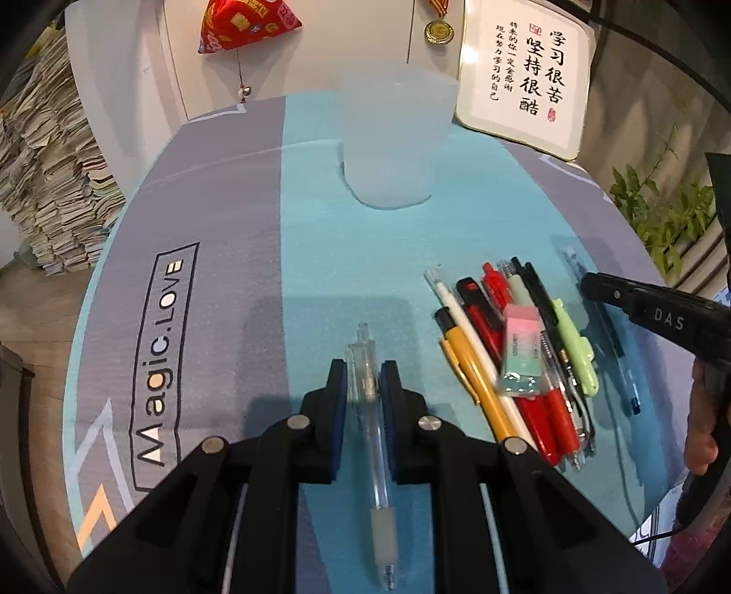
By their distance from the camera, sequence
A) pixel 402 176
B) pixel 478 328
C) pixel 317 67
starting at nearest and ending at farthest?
1. pixel 478 328
2. pixel 402 176
3. pixel 317 67

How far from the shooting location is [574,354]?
0.432ft

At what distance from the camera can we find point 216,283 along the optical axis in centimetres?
15.7

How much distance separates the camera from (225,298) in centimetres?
15.1

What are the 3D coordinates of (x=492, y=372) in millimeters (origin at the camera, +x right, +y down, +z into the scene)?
(64, 37, 129)

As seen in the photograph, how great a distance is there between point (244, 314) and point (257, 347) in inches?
0.89

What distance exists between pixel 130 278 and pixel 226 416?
0.137m

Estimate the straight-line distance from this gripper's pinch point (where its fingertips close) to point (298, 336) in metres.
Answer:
0.041

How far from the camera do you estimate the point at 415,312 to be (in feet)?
0.505

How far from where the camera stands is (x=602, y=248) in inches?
7.80

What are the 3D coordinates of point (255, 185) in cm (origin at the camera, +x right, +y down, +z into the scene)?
(-9.4, -9.5, 20.8)

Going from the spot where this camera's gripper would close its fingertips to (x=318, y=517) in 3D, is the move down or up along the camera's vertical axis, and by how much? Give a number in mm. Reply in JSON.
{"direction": "down", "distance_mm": 63}

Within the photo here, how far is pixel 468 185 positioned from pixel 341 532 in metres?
0.262

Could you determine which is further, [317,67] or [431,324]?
[317,67]

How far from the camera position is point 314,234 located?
7.12 inches

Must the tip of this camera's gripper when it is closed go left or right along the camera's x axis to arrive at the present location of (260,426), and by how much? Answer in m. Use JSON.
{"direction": "left", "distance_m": 0.050}

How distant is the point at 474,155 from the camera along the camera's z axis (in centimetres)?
25.4

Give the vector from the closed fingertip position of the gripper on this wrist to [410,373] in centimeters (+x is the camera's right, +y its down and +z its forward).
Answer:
(2.1, 0.3, 0.5)

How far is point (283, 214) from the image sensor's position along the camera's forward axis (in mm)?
190

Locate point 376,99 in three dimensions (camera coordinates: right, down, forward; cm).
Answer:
(0.5, -11.0, 12.7)

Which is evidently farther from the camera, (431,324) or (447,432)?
(431,324)

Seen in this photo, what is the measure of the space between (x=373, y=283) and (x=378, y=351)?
4.1 centimetres

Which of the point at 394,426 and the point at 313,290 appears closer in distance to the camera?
the point at 394,426

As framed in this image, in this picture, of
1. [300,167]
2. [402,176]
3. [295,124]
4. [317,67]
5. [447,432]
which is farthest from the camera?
[317,67]

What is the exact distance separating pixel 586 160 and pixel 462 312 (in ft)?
3.023

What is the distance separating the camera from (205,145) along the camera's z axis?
252mm

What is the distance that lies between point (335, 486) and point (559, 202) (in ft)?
1.007
